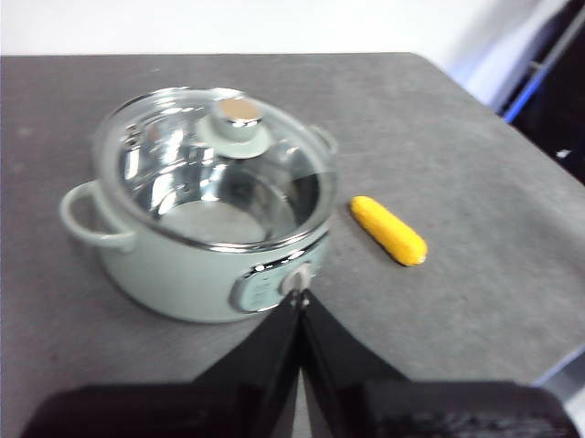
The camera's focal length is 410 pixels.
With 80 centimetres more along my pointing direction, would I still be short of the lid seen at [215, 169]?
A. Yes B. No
B
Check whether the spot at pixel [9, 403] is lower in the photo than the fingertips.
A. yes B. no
A
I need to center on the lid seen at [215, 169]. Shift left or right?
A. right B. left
B
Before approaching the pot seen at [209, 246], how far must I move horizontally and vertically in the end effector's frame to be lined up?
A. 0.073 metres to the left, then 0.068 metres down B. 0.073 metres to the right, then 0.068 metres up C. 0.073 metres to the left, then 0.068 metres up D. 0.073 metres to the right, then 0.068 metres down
A
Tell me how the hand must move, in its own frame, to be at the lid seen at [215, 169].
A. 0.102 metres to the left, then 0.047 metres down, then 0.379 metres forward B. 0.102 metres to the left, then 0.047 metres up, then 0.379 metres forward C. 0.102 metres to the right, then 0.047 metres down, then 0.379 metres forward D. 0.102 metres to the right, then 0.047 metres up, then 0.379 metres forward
A
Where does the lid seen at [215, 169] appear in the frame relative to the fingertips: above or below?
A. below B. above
B
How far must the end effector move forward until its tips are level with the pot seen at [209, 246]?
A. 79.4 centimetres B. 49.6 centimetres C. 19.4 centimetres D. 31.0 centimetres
C
